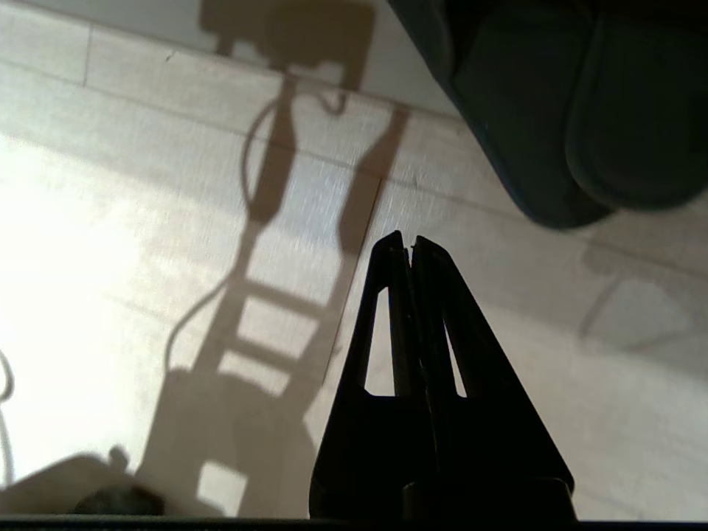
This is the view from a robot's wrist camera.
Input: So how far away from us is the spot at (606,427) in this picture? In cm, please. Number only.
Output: 37.5
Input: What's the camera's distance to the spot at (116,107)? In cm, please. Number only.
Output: 45.6
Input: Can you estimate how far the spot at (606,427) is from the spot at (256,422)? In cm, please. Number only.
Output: 31.6
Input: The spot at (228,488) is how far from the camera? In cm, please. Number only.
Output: 49.5
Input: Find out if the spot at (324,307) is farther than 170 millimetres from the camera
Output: yes
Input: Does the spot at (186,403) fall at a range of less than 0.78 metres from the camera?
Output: yes
